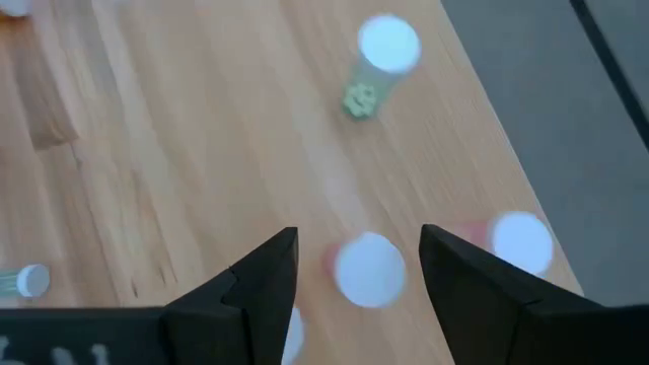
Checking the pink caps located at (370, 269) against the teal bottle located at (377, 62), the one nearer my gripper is the pink caps.
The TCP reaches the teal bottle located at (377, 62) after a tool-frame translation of 10 mm to the right, 55 mm up and 53 mm forward.
